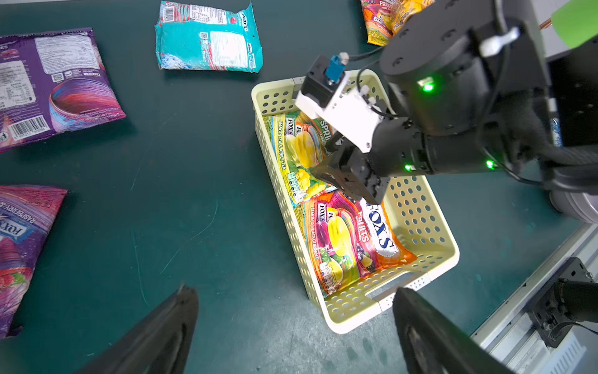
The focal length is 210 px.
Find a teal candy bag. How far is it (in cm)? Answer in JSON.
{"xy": [206, 38], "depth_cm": 34.7}
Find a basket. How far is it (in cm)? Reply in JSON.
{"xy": [416, 218], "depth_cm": 32.8}
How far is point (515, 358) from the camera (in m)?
0.350
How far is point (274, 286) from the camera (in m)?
0.291
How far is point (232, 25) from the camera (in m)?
0.368
